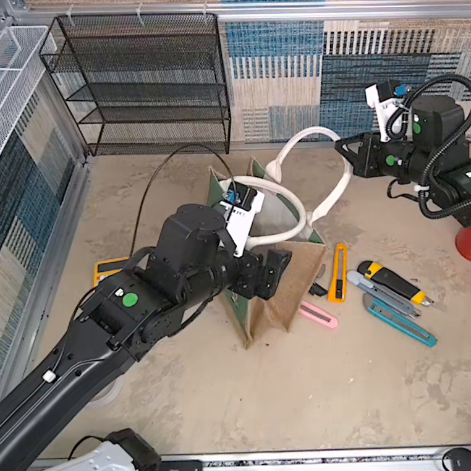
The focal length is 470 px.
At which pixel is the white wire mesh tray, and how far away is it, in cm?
(20, 54), 93.7 cm
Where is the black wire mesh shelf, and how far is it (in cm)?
(130, 83), 111.4 cm
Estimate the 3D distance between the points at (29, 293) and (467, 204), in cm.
93.0
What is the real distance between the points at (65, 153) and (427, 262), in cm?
93.4
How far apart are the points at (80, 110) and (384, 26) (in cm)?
75.9
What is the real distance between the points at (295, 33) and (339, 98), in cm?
21.6
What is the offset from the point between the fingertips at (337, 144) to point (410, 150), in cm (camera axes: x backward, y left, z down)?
11.8, -9.2, 2.0
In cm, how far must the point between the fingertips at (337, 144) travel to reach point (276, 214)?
17.5
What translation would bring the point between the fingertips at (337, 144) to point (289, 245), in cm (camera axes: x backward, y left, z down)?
4.3, 8.2, 16.5
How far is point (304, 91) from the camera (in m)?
1.149
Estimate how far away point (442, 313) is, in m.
0.939
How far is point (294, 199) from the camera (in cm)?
81.2
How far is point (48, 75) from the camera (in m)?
0.896
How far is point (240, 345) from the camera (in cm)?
89.6
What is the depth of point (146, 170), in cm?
118.4
